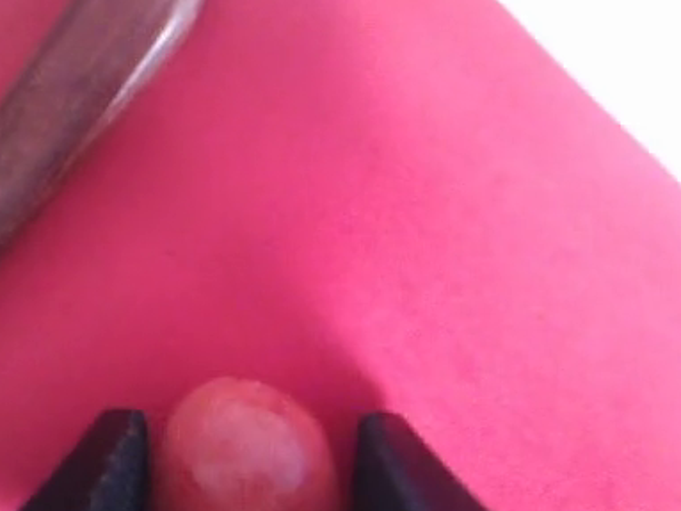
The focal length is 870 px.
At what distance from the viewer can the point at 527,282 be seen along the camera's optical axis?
123 millimetres

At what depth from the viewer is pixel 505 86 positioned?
0.397 feet

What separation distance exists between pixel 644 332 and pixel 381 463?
0.04 m

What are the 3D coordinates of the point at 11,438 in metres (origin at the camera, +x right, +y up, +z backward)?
(-0.045, -0.025, -0.118)

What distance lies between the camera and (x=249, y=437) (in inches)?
4.18

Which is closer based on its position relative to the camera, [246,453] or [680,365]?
[246,453]

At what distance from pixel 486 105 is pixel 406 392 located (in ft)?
0.13

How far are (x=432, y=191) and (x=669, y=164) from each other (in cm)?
3.9

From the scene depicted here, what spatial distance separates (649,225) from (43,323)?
0.274 feet

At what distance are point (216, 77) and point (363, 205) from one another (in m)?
0.03

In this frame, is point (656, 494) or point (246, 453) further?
point (656, 494)

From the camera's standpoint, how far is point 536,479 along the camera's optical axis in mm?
124

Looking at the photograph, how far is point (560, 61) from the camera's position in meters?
0.14

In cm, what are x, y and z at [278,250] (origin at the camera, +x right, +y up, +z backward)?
(-0.9, 0.1, -12.1)

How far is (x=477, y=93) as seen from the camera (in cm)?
12.1

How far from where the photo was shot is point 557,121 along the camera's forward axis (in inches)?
4.80

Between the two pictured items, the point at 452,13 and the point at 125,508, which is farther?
the point at 452,13

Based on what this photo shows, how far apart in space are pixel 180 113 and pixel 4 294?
35 millimetres

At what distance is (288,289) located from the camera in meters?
0.12

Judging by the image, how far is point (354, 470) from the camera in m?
0.12

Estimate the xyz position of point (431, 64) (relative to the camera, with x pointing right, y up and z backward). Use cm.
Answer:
(1.2, 2.6, -12.0)
